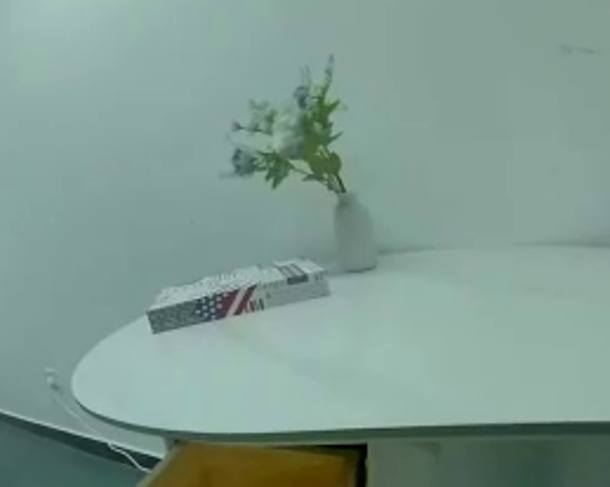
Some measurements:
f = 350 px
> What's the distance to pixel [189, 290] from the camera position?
It's about 54.3cm away.
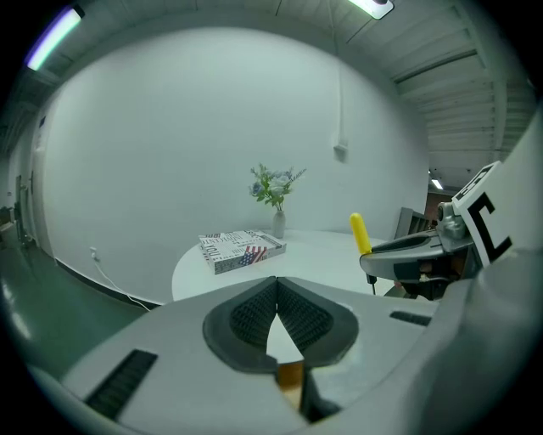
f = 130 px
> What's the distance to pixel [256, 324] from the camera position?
It's about 7.2cm away.
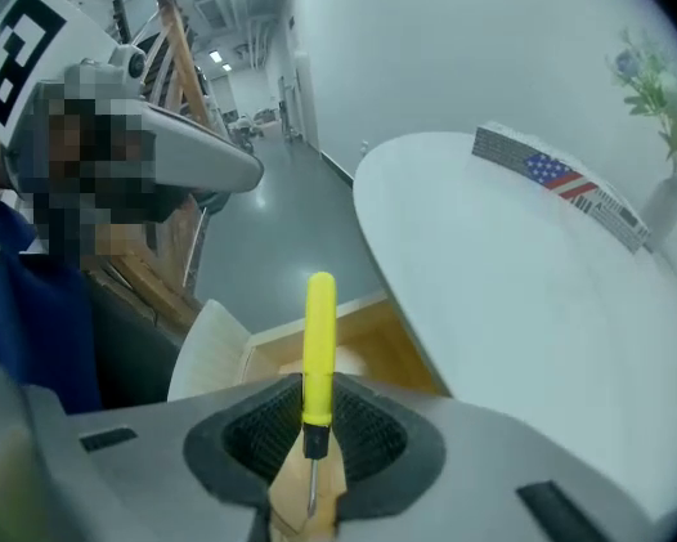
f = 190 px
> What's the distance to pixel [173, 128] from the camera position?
It's about 6.1cm away.
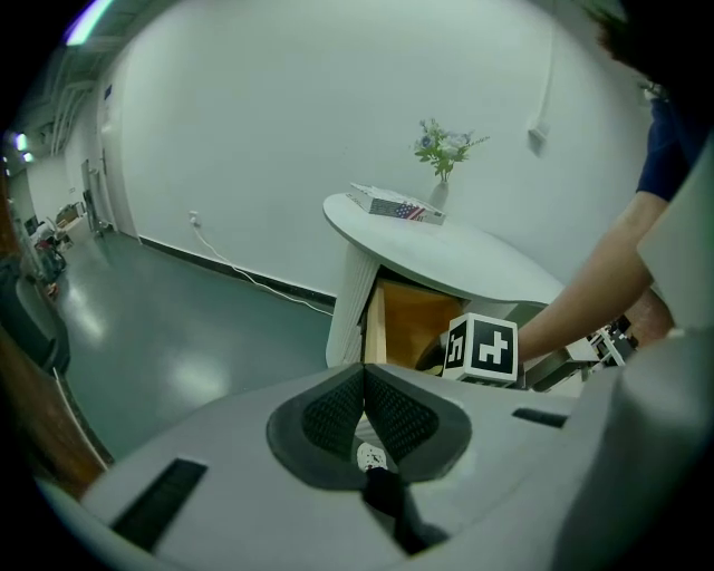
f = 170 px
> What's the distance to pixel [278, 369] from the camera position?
It's about 71.1cm away.
